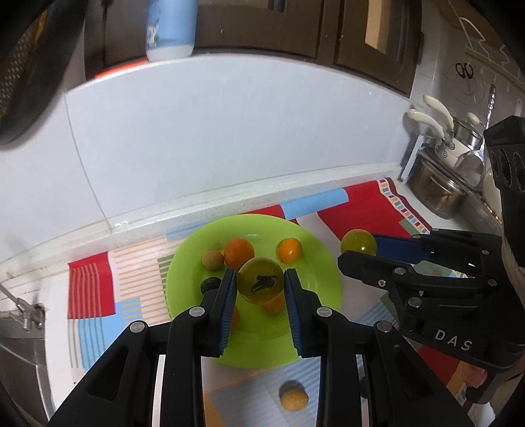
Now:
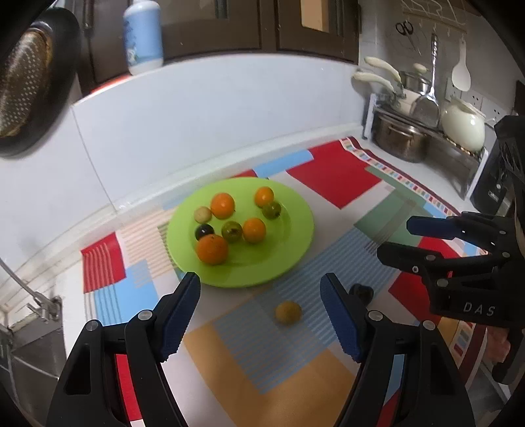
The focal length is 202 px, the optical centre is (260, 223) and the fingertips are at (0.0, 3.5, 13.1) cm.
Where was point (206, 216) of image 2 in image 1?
[216, 264]
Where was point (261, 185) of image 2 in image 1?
[288, 235]
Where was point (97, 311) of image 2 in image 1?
[81, 344]
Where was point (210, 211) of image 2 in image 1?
[222, 258]
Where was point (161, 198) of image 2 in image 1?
[166, 224]
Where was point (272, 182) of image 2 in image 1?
[300, 229]
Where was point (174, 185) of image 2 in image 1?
[183, 211]
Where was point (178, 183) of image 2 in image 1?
[190, 210]
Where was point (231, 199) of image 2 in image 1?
[250, 247]
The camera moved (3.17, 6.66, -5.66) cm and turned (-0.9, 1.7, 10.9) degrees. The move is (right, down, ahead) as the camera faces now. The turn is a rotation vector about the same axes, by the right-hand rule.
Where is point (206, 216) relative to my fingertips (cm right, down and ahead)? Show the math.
Match in image 1: (216, 264)
Lens distortion: small
Corrected for the turn = (216, 264) rotated by (0.9, -1.7, -10.9) degrees = (218, 269)
Parallax in y = 269 − 216 = 53 px
Pixels from centre = 269 − 223 = 46 px
Depth = (focal length × move down − pixels from centre × move ahead) / parallax = (202 × 6.66 − 46 × (-5.66)) / 53 = (1345.32 − (-260.36)) / 53 = 1605.68 / 53 = 30.3 cm
Right of the camera ≈ -8.3 cm
Down from the camera ≈ -1.0 cm
Offset = (right, down, depth) − fingertips = (-8.3, -1.0, 30.3) − (0.0, 3.5, 13.1) = (-8.3, -4.5, 17.2) cm
Between the fingers? no
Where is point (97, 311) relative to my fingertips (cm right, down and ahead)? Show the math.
Match in image 1: (81, 344)
Lens distortion: too large to triangulate
Estimated depth ≈ 19.3 cm
Right of the camera ≈ -22.7 cm
Down from the camera ≈ 12.4 cm
Offset = (right, down, depth) − fingertips = (-22.7, 12.4, 19.3) − (0.0, 3.5, 13.1) = (-22.7, 8.9, 6.2) cm
Between the fingers? no
